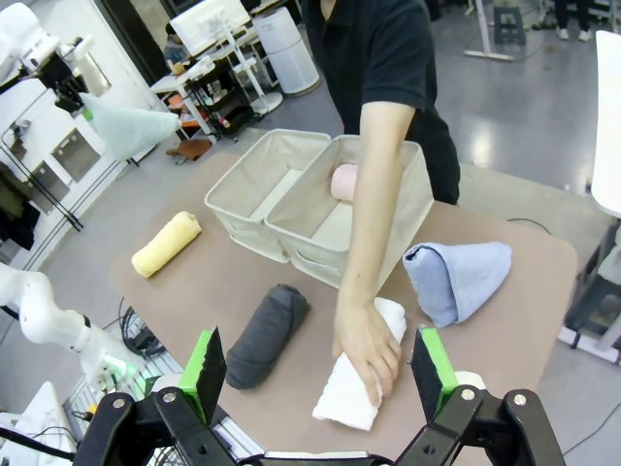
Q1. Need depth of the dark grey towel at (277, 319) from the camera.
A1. Roughly 0.613 m.

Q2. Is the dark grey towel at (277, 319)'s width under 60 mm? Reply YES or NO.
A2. NO.

